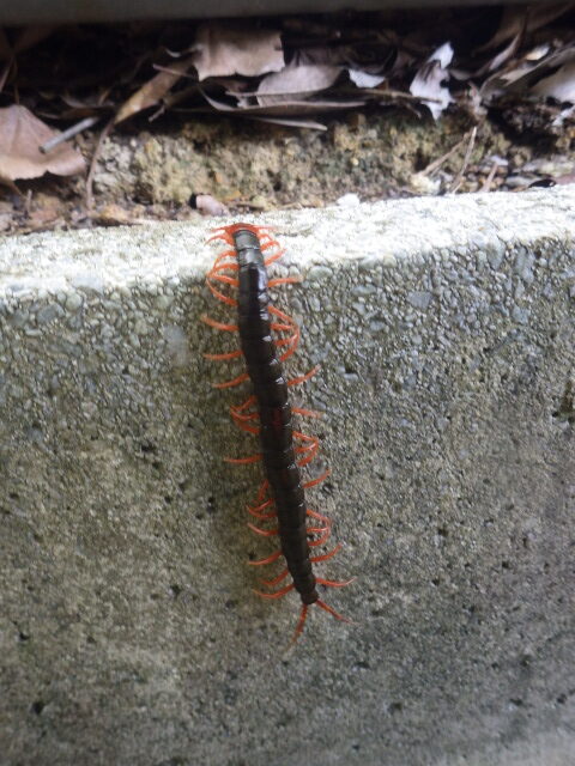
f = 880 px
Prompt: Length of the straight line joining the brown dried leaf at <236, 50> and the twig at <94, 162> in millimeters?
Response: Around 62 mm.

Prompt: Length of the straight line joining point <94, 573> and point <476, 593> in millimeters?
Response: Around 144 mm.

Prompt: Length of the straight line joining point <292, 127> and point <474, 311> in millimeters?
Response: Around 97 mm.

